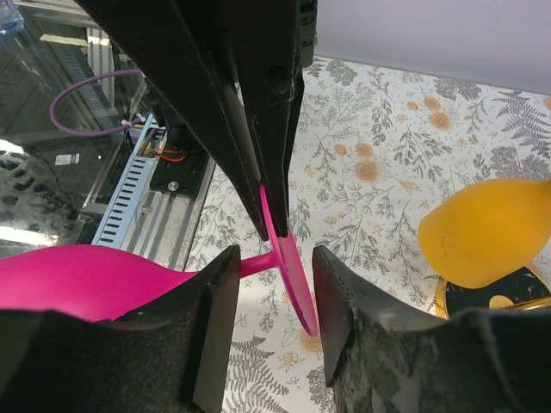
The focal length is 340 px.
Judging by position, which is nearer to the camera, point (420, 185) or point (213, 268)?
point (213, 268)

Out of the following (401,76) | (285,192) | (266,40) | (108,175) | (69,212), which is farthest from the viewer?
(401,76)

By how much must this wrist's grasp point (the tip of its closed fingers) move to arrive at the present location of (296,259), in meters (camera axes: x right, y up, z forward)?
(0.009, -0.005, 0.015)

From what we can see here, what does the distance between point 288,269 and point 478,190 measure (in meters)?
0.197

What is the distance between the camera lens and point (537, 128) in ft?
1.934

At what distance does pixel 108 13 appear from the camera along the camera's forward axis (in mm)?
78

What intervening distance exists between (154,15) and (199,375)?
84mm

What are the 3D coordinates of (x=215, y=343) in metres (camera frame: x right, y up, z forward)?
(-0.017, -0.036, 0.091)

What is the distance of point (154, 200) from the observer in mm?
483

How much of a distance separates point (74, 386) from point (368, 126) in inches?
22.95

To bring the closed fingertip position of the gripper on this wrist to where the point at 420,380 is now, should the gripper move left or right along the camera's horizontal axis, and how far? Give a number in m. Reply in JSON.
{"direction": "right", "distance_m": 0.020}

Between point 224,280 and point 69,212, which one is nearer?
point 224,280

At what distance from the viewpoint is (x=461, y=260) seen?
28.1cm

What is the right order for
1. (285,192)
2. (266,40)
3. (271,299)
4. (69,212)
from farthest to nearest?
(69,212) > (271,299) > (285,192) > (266,40)

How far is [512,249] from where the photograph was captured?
0.817ft

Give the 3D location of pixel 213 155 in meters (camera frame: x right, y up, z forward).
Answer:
(-0.024, 0.020, 0.125)

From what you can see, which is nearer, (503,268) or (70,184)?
(503,268)

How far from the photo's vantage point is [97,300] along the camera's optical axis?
0.145 meters

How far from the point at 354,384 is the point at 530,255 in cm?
25.5

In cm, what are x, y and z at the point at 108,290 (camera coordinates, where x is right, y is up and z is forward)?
(-7.5, -3.5, 14.8)

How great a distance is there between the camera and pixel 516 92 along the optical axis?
24.66 inches

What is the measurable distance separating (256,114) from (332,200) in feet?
1.297

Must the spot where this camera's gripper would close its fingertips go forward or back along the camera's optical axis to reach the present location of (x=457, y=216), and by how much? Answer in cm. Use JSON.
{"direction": "forward", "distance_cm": 12.4}

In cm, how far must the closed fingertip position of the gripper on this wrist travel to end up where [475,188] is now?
20.6

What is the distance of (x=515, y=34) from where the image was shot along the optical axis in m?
0.599

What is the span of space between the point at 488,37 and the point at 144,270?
28.55 inches

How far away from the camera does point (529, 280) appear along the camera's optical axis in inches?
17.31
